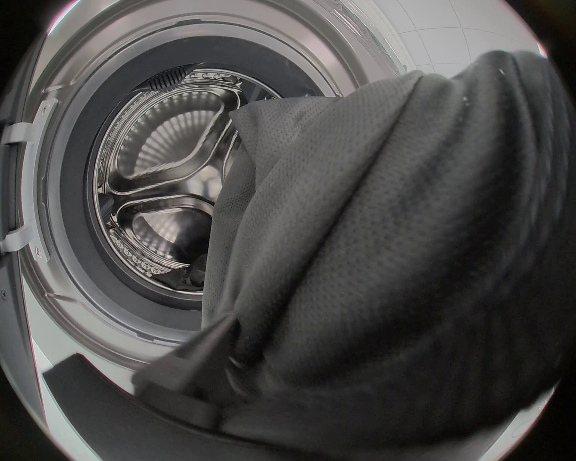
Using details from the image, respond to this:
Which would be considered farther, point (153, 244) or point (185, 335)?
point (153, 244)

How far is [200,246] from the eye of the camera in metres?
0.39

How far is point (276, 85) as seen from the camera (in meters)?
0.15

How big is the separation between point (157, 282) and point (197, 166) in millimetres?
259

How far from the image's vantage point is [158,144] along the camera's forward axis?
0.26 m

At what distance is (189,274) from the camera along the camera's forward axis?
0.26 meters

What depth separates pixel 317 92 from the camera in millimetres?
124

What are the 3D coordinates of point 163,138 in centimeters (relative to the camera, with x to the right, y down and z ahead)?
(-28.3, -20.9, 26.5)

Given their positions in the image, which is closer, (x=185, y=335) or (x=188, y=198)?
(x=185, y=335)

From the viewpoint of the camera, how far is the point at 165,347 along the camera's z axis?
0.11m

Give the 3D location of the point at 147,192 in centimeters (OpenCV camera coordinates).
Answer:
(-31.7, -8.3, 27.5)

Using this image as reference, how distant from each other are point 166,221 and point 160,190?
0.08 metres

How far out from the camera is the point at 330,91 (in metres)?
0.12

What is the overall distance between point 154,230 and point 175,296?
0.25 m

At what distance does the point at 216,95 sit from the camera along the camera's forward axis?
0.973 ft

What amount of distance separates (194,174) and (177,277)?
0.23 metres

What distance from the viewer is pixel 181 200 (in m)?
0.32

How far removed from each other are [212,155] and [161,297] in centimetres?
30.5

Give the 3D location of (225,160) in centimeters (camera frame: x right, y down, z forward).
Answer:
(-14.8, -16.4, 33.8)

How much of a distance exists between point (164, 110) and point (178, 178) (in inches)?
6.89

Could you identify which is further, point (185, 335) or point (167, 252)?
point (167, 252)
